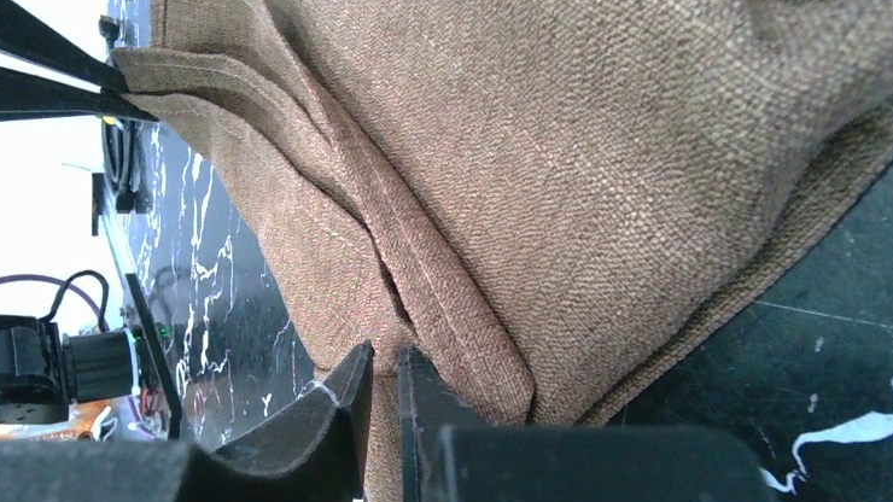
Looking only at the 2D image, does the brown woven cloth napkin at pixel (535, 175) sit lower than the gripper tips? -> no
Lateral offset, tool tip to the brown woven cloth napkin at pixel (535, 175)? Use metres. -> right by 0.036
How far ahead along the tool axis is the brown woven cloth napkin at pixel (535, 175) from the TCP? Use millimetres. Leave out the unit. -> 11
